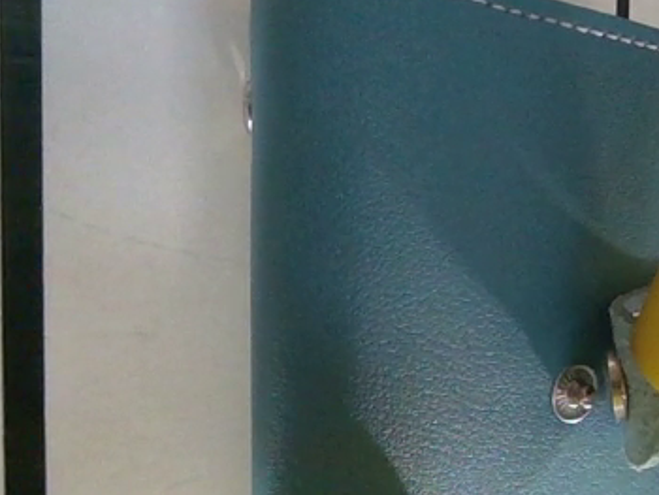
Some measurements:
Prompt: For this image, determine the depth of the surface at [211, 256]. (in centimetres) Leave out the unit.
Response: 9.1

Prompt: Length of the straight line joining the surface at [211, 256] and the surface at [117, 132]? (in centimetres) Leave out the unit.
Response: 1.7

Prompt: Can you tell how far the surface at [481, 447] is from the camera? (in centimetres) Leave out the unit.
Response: 9.2

